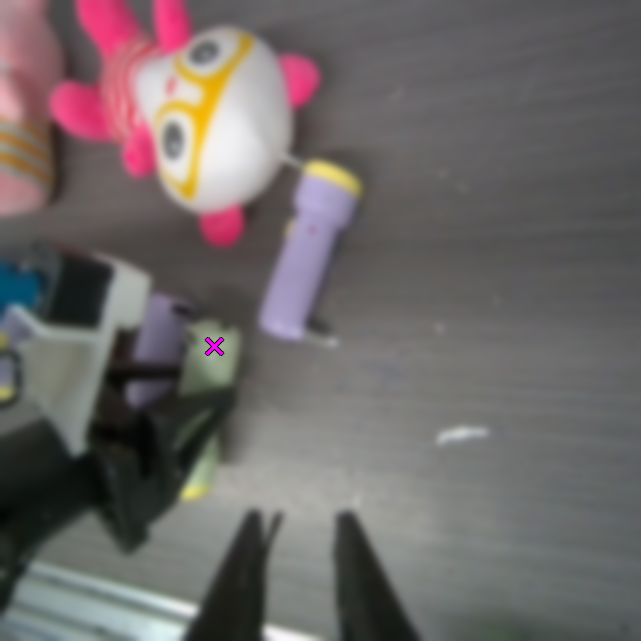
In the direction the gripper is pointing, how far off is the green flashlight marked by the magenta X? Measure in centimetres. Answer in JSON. {"answer_cm": 15.6}
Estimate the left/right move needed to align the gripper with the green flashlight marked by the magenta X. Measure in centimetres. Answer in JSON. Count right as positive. {"right_cm": -6.8}
